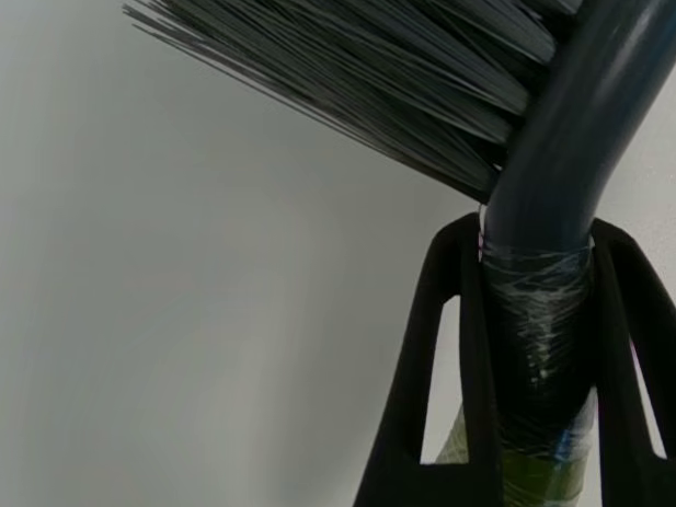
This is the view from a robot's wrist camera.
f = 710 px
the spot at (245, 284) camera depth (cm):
21
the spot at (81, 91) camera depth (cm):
21
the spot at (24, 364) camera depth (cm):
24
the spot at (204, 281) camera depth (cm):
21
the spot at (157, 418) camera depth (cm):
23
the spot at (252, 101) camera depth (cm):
20
